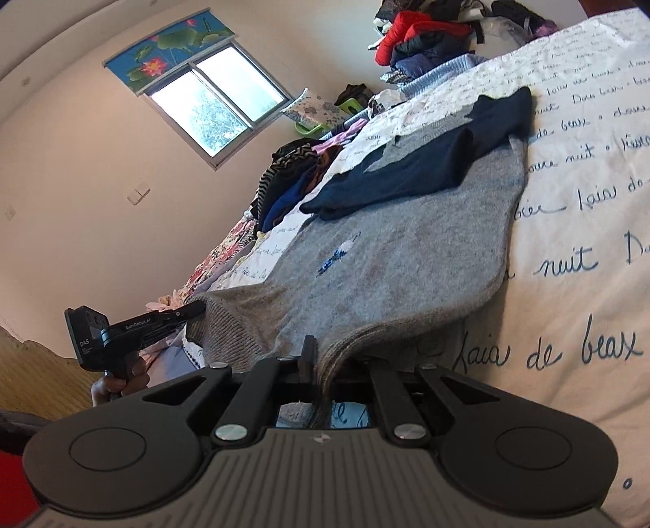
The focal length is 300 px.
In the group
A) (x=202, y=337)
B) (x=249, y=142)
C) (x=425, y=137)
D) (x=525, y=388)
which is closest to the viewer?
(x=525, y=388)

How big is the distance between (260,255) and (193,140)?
2.008 metres

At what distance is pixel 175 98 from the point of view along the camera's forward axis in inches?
82.36

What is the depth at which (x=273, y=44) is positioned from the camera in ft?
8.331

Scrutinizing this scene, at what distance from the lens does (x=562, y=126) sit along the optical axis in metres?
0.227

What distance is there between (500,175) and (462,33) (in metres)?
1.987

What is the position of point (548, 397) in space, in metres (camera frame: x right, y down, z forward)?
(0.112, 0.062, 0.110)

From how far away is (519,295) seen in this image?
0.164 meters

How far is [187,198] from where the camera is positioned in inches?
84.85

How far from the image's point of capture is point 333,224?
0.505 meters

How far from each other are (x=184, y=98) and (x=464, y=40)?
2259 mm

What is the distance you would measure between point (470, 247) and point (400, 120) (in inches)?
22.70

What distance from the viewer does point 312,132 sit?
2339 millimetres

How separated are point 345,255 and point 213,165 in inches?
88.76

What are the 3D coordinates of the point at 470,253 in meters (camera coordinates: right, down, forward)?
(0.120, -0.015, 0.225)

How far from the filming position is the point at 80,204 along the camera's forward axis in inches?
66.78

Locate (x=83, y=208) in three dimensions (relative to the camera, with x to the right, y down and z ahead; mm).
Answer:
(-1762, -464, 1710)

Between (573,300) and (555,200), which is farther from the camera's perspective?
(555,200)

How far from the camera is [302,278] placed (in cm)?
43.3

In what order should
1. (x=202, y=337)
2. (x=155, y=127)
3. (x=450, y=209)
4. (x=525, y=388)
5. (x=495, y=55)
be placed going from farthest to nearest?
1. (x=155, y=127)
2. (x=495, y=55)
3. (x=202, y=337)
4. (x=450, y=209)
5. (x=525, y=388)

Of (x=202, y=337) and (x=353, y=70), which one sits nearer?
(x=202, y=337)

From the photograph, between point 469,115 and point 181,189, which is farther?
point 181,189

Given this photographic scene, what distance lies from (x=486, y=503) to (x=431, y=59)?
206.7cm
